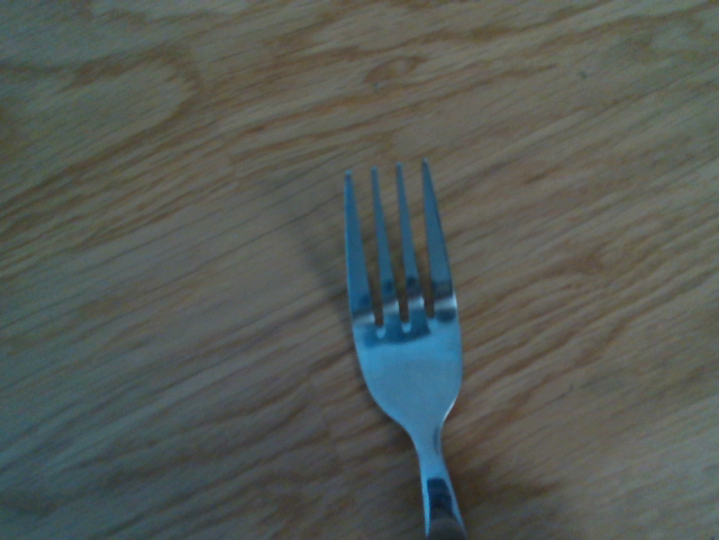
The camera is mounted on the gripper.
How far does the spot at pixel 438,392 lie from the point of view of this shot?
Approximately 17.0 cm.
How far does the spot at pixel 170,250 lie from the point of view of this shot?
Approximately 18.1 cm.
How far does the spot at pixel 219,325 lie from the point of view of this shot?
Approximately 17.6 cm.
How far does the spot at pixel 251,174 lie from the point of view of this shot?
Approximately 18.7 cm.
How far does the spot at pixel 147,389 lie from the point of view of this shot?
Approximately 17.2 cm.
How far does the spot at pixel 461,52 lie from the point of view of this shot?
Approximately 19.7 cm.
